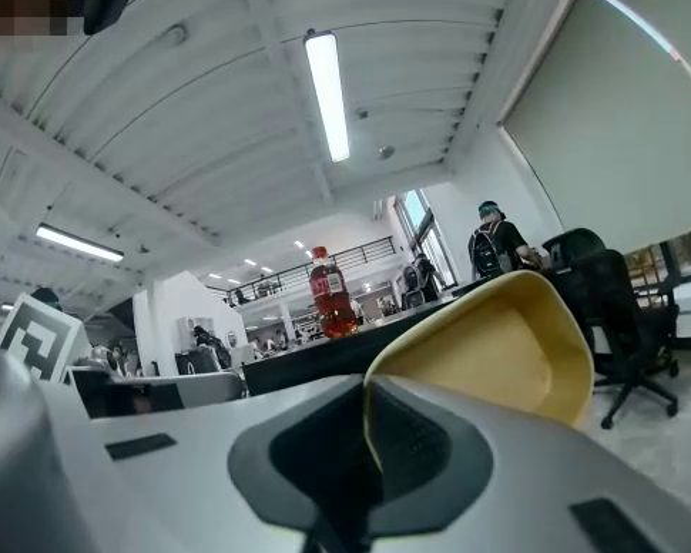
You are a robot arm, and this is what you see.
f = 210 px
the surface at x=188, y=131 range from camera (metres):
1.40
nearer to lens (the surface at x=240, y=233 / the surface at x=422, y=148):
surface at x=422, y=148
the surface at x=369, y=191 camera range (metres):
2.89
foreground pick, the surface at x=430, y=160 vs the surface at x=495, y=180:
surface at x=495, y=180
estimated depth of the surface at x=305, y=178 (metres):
2.51
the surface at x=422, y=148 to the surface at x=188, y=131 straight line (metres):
2.63
